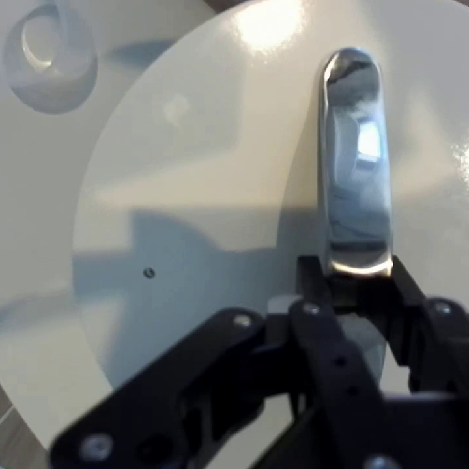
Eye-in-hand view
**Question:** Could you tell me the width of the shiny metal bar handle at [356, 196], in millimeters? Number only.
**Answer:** 23

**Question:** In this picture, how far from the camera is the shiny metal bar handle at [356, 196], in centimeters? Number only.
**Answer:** 15.6

